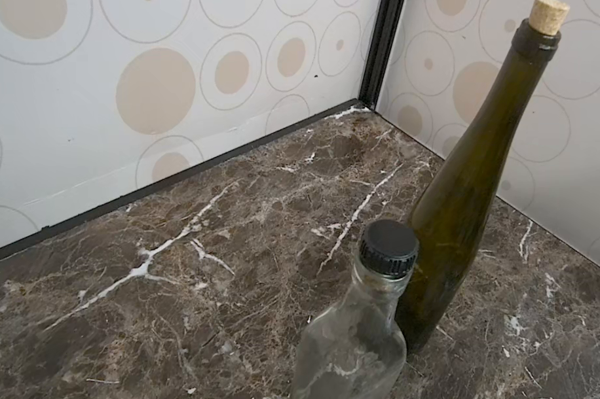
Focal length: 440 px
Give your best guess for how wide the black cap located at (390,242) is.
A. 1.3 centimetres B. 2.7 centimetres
B. 2.7 centimetres
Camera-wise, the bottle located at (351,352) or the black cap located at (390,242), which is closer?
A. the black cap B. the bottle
A. the black cap
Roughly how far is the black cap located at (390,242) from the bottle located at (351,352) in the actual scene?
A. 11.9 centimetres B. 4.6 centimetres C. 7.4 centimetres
C. 7.4 centimetres
